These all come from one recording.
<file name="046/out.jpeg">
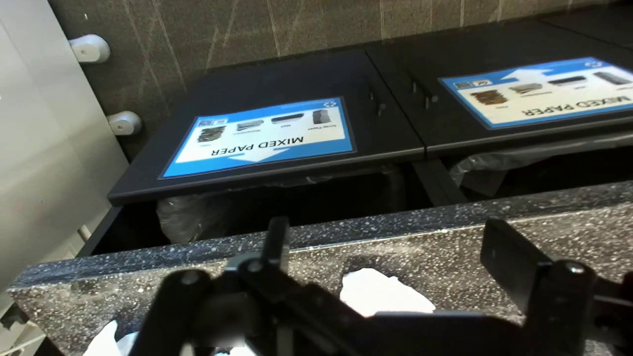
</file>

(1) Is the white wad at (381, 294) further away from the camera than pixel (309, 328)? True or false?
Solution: True
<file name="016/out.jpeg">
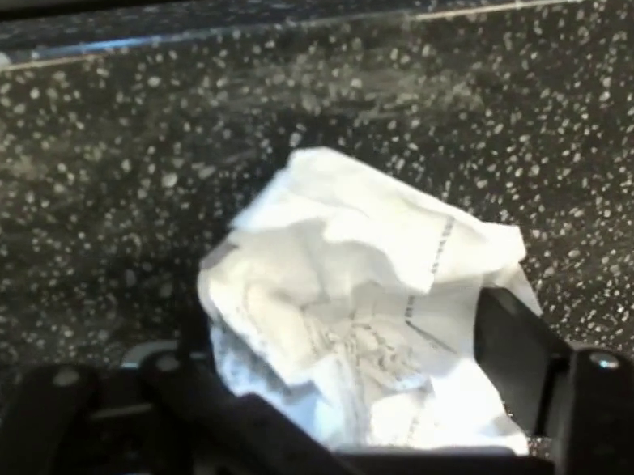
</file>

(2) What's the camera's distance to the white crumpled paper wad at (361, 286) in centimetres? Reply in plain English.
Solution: It's 14.5 centimetres away.
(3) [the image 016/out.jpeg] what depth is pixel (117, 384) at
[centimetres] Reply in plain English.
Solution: Around 11.5 centimetres.
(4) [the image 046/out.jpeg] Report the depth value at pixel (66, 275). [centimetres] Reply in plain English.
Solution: Pixel (66, 275) sits about 36.3 centimetres away.
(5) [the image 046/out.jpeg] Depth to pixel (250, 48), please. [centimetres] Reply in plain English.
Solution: The camera is 106.1 centimetres from pixel (250, 48).
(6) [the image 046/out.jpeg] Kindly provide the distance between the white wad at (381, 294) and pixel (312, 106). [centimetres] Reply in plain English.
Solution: ~41.0 centimetres
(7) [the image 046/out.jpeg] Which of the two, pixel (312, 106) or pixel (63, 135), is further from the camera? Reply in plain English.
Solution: Pixel (63, 135), I'd say.
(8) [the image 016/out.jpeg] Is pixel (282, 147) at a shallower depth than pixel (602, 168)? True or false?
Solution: True
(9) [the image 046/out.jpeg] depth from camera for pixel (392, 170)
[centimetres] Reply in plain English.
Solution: The camera is 53.2 centimetres from pixel (392, 170).
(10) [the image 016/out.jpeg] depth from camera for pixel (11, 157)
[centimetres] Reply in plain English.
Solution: It's about 12.4 centimetres away.
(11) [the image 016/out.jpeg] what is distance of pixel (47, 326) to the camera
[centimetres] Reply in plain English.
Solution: Around 14.9 centimetres.
